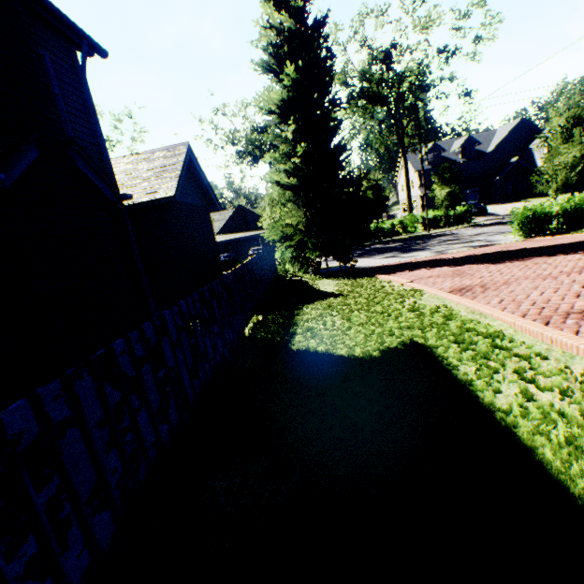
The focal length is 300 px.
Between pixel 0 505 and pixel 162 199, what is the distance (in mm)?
9676

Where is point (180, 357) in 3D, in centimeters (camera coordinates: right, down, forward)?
(-117, 68, 313)

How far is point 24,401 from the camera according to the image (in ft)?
4.84

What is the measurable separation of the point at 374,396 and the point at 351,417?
1.30ft

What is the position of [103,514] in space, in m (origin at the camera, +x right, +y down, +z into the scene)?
(-1.16, 1.36, 1.83)

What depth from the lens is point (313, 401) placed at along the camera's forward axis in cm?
315

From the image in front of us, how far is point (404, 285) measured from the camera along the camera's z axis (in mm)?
8930

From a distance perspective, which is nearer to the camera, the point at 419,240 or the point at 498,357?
the point at 498,357

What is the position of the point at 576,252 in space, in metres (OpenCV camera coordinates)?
(8.30, -1.16, 8.79)

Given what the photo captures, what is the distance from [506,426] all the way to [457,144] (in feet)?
181

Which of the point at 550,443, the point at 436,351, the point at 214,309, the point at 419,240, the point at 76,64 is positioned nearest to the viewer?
the point at 550,443

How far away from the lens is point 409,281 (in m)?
8.76

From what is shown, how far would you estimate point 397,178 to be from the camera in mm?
55419

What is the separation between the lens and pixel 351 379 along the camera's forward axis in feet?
11.3

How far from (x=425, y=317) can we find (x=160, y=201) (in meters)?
8.40

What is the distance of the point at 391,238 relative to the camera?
3259 cm

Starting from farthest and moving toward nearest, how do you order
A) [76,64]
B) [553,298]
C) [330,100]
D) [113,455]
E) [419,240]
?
[419,240] → [330,100] → [76,64] → [553,298] → [113,455]

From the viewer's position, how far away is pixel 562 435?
2248mm

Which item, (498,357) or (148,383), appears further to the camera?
(498,357)

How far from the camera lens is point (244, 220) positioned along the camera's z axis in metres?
43.7

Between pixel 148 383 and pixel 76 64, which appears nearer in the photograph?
pixel 148 383

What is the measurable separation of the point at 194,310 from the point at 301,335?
7.85 ft

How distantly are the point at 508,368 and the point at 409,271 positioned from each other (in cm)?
846
